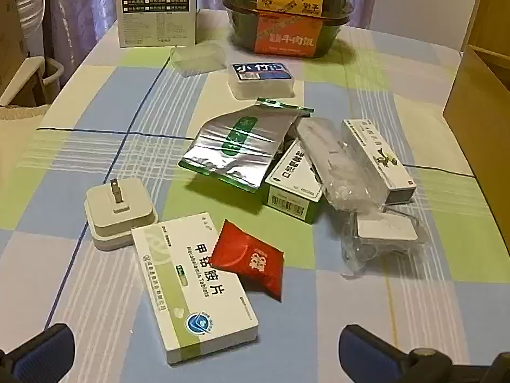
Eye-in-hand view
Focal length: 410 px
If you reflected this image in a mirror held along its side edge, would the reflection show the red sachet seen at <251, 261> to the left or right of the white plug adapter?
Left.

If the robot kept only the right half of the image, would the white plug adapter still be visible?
No.

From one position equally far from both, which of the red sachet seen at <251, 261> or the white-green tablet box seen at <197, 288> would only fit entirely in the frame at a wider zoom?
The white-green tablet box.

